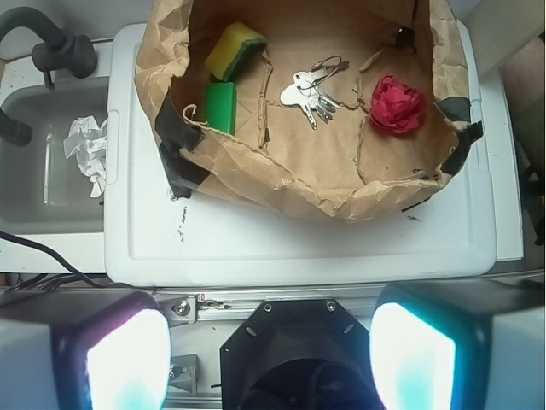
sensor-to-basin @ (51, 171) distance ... 33 centimetres.
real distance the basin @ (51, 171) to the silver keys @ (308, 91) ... 32 centimetres.
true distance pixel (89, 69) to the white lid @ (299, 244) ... 30 centimetres.
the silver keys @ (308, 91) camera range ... 29 centimetres.
